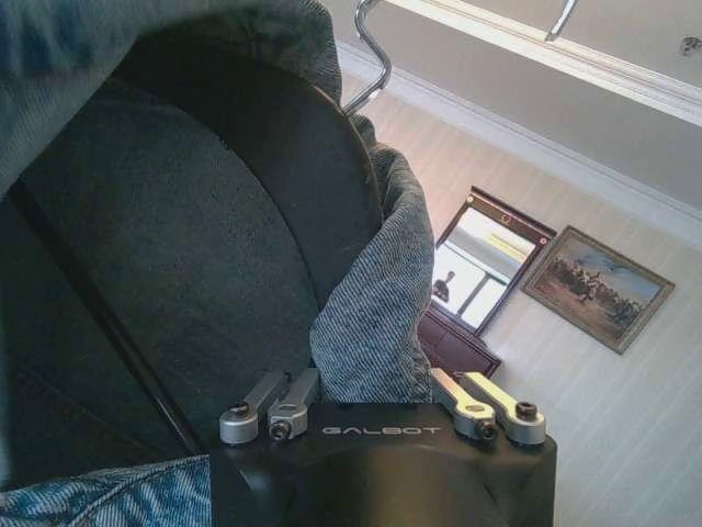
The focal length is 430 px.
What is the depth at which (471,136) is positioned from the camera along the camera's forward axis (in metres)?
3.580

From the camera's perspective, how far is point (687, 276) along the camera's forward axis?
9.486ft

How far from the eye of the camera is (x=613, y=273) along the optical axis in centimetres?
304.5

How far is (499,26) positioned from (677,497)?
3.204 meters

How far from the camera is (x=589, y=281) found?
3094 mm

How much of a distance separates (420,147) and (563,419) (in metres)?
2.417

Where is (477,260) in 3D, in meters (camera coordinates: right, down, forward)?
(1.060, -0.031, 3.399)

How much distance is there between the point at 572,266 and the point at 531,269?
0.282 metres

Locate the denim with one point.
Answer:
(309,49)

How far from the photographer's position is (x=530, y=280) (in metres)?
3.236

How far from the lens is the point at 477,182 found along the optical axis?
3.502 meters

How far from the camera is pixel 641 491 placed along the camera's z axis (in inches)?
109.49

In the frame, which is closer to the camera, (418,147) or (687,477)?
(687,477)

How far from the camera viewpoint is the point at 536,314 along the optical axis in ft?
10.450

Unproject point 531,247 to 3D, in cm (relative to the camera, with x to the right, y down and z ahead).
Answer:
(143.9, -13.2, 327.4)

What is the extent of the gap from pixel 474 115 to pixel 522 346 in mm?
1929
